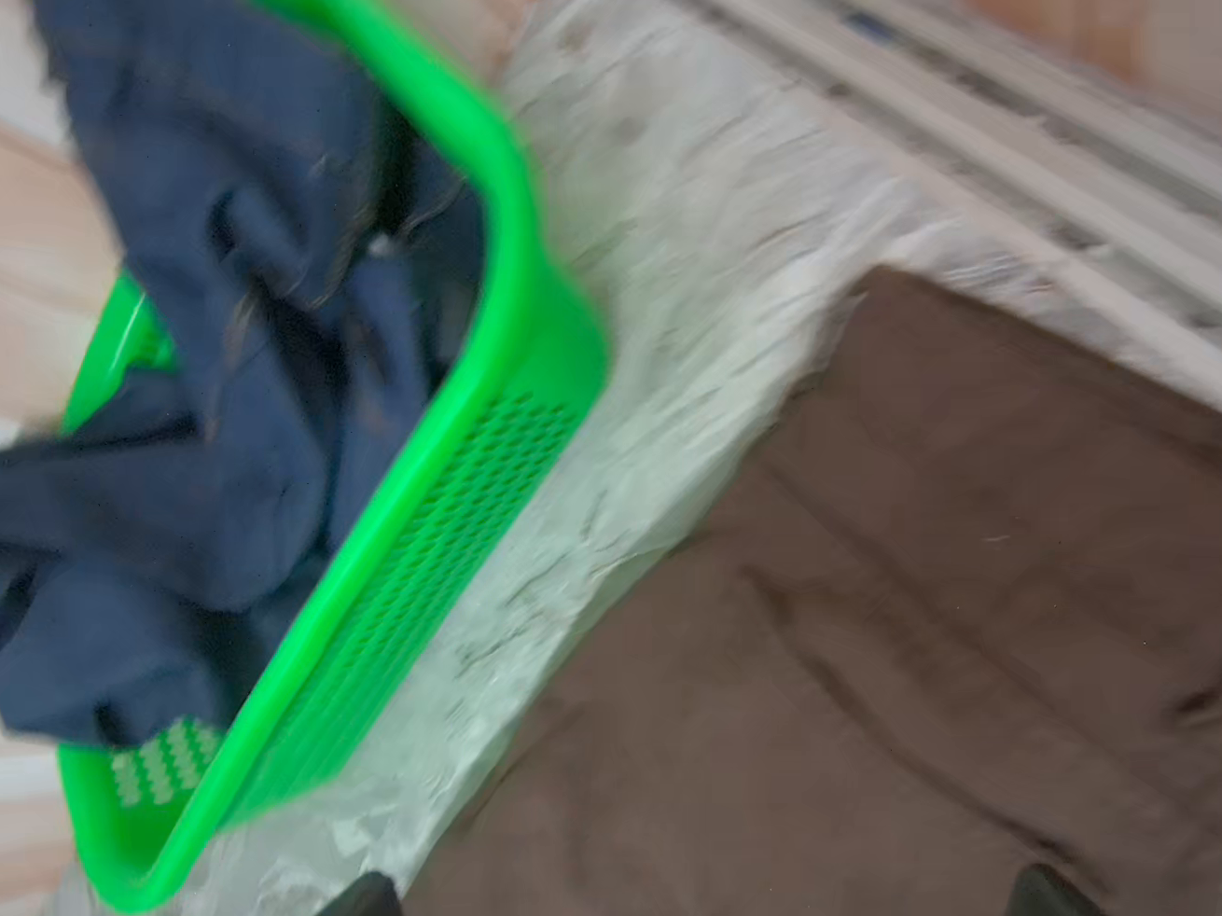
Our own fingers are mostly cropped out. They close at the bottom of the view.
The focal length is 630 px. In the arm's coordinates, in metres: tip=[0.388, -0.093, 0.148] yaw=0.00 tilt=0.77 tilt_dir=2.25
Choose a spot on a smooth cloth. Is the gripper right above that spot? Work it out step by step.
Smooth cloth: pixel (1031, 620)
Going straight down, the gripper lands at: (904, 746)
Error right in the image ≈ 0.040 m
Error up in the image ≈ 0.040 m
Image right, in the arm's axes = (cos(yaw), sin(yaw)) = (cos(0.00), sin(0.00)) = (1.000, 0.000)
Image up, in the arm's axes = (-sin(yaw), cos(yaw)) = (0.000, 1.000)
Move = error right × image right + error up × image up = 0.040 × (1.000, 0.000) + 0.040 × (0.000, 1.000) = (0.040, 0.040) m
Goal = tip + move = (0.388, -0.093) + (0.040, 0.040) = (0.428, -0.053) m
Distance to move = √(0.040² + 0.040²) = 0.057 m
Lined up (within 0.02 m)? 0.057 ≥ 0.02, so no
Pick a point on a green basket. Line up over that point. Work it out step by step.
Green basket: pixel (154, 799)
Going straight down, the gripper lands at: (904, 746)
Error right in the image ≈ -0.360 m
Error up in the image ≈ -0.045 m
Image right, in the arm's axes = (cos(yaw), sin(yaw)) = (cos(0.00), sin(0.00)) = (1.000, 0.000)
Image up, in the arm's axes = (-sin(yaw), cos(yaw)) = (0.000, 1.000)
Move = error right × image right + error up × image up = -0.360 × (1.000, 0.000) + (-0.045) × (0.000, 1.000) = (-0.360, -0.045) m
Goal = tip + move = (0.388, -0.093) + (-0.360, -0.045) = (0.028, -0.138) m
Distance to move = √((-0.360)² + (-0.045)²) = 0.363 m
Lined up to begin with (within 0.02 m)? 0.363 ≥ 0.02, so no
